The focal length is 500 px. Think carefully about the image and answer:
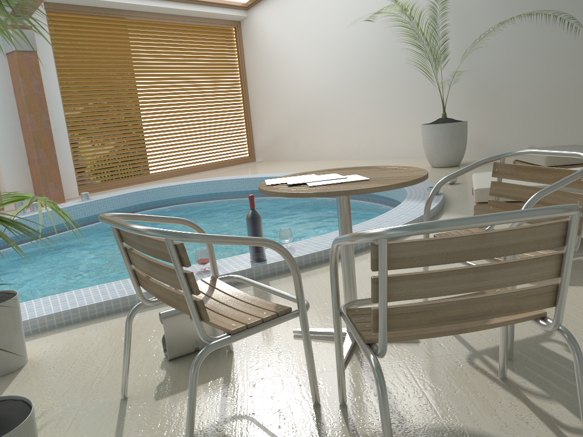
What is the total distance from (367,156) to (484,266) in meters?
8.35

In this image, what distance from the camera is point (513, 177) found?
92.2 inches

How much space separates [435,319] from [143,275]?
102cm

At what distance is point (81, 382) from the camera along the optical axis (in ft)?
6.85

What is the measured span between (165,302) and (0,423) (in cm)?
58

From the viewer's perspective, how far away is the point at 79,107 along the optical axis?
849cm

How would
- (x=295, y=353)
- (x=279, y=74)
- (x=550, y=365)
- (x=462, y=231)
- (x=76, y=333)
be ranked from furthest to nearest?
(x=279, y=74), (x=76, y=333), (x=462, y=231), (x=295, y=353), (x=550, y=365)

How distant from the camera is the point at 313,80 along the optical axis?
389 inches

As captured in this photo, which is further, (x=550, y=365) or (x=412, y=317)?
(x=550, y=365)

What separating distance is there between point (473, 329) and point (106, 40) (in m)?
8.84

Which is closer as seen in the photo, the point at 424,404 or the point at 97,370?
the point at 424,404

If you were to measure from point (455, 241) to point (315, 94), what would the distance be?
904 centimetres

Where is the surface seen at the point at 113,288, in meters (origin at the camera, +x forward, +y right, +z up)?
(3.01, -1.06, -0.42)

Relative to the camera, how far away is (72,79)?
8.32 m

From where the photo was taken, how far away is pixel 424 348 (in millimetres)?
2090

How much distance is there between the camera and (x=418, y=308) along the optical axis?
130cm

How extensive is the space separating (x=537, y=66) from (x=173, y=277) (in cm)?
738

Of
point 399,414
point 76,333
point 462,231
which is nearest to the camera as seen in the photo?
point 399,414

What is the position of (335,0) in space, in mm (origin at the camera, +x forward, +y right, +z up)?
(9189, 803, 3963)

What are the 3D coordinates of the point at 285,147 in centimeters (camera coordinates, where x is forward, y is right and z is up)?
(1072, -13, 152)

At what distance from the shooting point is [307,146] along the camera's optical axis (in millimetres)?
10335

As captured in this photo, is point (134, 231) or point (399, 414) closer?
point (134, 231)

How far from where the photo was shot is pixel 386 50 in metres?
8.76
